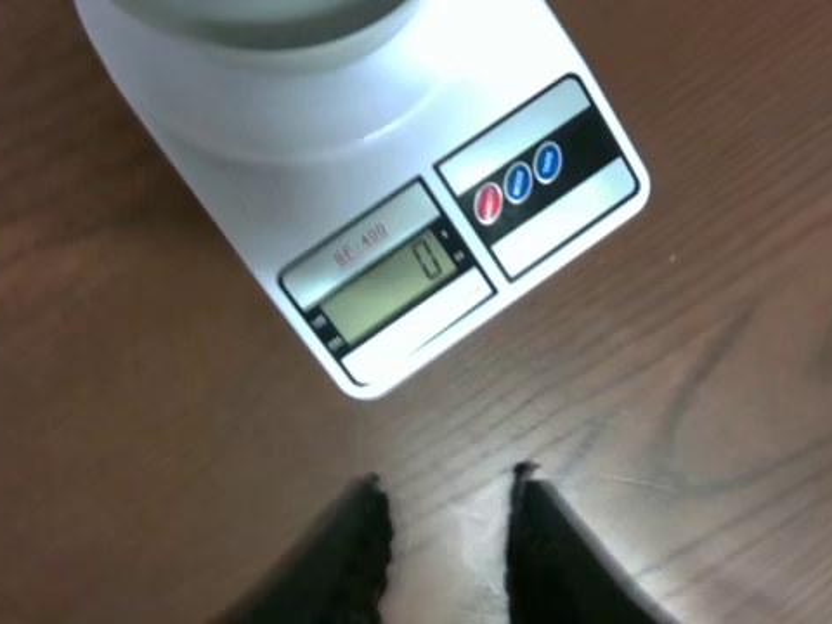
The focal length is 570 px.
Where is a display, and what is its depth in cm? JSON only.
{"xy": [415, 269], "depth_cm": 22.0}
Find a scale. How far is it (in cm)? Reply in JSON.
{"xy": [387, 132], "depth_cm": 20.9}
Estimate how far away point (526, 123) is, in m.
0.22
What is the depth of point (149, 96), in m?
0.19
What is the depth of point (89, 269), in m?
0.23
